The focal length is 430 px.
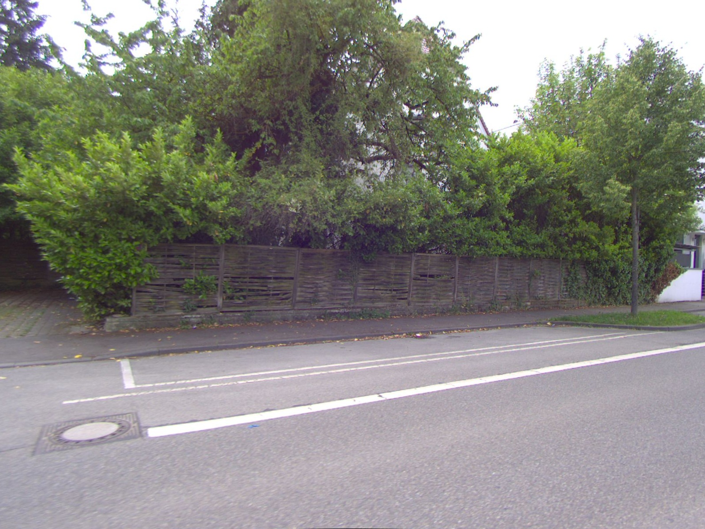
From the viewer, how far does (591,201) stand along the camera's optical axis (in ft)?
51.4

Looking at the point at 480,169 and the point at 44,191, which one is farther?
the point at 480,169

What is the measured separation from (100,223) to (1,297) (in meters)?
7.29

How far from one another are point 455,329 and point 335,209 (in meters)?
4.12

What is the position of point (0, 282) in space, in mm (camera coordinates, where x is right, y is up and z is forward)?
(-12569, -630, 15575)

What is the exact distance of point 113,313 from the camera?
8779 mm

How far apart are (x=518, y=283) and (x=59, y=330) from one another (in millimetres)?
13261

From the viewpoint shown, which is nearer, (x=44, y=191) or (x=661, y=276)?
(x=44, y=191)

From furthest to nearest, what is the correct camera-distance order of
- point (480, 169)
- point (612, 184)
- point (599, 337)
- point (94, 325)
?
1. point (480, 169)
2. point (612, 184)
3. point (599, 337)
4. point (94, 325)

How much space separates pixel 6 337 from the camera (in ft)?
25.2

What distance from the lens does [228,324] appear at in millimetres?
9585

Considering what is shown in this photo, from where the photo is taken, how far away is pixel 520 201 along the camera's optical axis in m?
15.6

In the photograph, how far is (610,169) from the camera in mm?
13500

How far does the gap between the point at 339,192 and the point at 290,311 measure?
9.99 ft

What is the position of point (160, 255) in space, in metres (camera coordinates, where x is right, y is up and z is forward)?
(-4.06, 0.18, 9.20)

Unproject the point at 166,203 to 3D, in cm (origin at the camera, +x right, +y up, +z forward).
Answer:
(-361, 113, 844)

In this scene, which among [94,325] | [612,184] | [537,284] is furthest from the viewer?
[537,284]

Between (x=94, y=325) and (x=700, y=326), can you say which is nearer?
(x=94, y=325)

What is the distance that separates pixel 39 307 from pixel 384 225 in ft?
29.9

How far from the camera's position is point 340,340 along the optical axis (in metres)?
8.98

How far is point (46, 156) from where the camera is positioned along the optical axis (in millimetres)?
12314

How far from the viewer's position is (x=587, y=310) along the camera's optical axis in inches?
552

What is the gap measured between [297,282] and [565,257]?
1065cm
